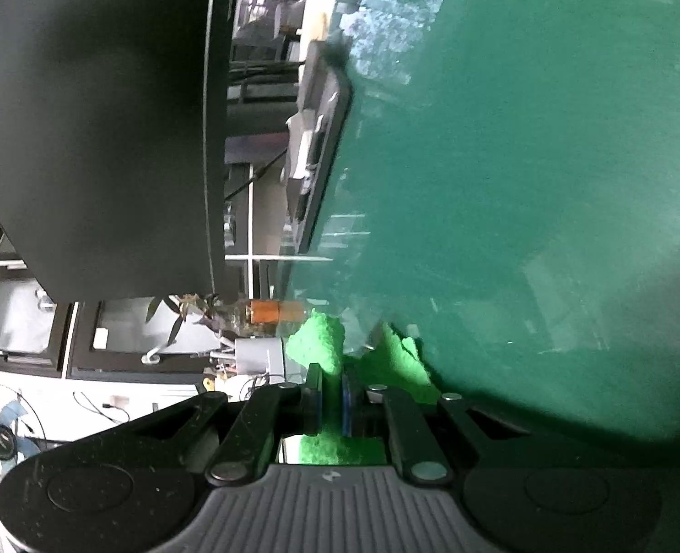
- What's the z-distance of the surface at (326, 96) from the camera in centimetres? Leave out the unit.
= 28.1
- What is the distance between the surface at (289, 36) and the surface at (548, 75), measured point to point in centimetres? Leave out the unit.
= 337.2
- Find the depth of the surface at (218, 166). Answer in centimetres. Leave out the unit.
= 32.9
